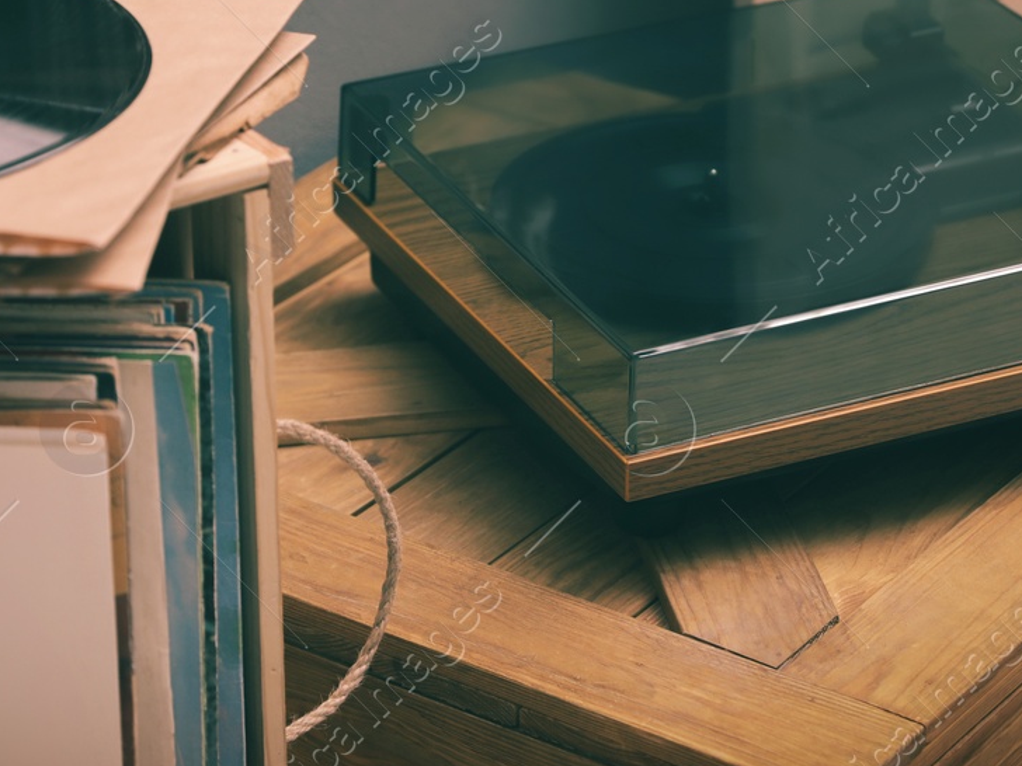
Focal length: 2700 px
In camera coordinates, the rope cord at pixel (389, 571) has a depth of 4.2 ft.
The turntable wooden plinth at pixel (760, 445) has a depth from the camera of 4.3 ft.
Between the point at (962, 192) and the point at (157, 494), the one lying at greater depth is the point at (962, 192).
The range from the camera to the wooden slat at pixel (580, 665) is 4.1 ft.
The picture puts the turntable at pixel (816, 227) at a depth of 4.5 ft.
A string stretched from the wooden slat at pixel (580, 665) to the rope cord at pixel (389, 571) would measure 0.3 ft.
